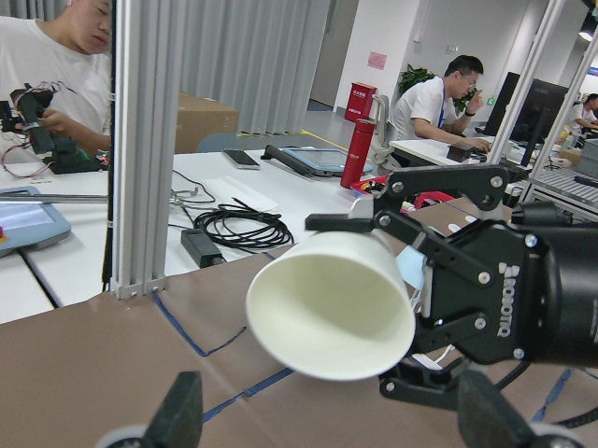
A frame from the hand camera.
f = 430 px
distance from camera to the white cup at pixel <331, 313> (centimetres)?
Looks like 25.4 cm.
